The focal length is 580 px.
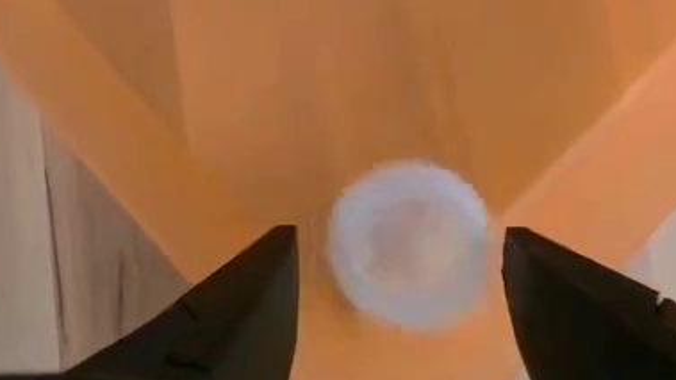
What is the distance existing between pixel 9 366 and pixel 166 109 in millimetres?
92

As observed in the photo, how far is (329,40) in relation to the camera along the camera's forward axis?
180mm

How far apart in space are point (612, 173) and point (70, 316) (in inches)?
6.82

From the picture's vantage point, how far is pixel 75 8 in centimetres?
18.4

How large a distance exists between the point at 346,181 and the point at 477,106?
0.047 meters

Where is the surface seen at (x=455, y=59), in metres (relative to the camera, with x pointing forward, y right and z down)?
(0.180, 0.037, -0.041)

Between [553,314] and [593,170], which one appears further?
[593,170]

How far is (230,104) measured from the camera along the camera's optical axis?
180 millimetres

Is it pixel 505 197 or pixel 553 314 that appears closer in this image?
pixel 553 314

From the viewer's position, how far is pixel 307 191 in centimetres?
17.9

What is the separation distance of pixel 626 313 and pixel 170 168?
0.469 feet

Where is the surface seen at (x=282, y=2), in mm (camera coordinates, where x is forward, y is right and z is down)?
(181, -18, -60)

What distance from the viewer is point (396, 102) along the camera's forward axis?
17.9 cm

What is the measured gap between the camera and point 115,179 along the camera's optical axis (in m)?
0.183

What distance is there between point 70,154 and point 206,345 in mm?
142

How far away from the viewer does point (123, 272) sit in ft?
0.600

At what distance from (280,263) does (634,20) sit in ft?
0.498

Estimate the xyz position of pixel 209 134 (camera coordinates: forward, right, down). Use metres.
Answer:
(0.181, -0.040, -0.017)

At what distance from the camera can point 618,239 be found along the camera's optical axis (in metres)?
0.174

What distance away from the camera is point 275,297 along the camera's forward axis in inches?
3.38
